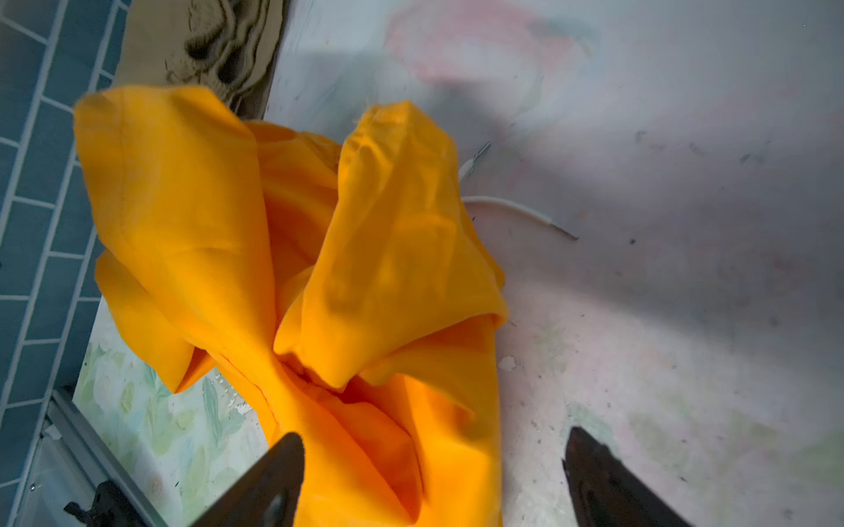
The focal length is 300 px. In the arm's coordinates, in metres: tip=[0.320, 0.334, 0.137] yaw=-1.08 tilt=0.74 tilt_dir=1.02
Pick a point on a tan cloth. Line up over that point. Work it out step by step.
Tan cloth: at (206, 42)
Spot straight below the gripper: (498, 376)
Error right in the picture ≈ -0.280 m
Error up in the picture ≈ 0.308 m
Picture right, in the arm's axes = (cos(yaw), sin(yaw)) = (cos(-1.08), sin(-1.08)) = (0.471, -0.882)
Picture up, in the arm's axes = (-sin(yaw), cos(yaw)) = (0.882, 0.471)
Move = error right · picture right + error up · picture up = -0.280 · (0.471, -0.882) + 0.308 · (0.882, 0.471) = (0.140, 0.392) m
New position = tip + move = (0.320, 0.334) + (0.140, 0.392) = (0.460, 0.726) m
Length of the move = √(0.140² + 0.392²) = 0.416 m
Lined up before moving (within 0.02 m)? 0.416 ≥ 0.02, so no
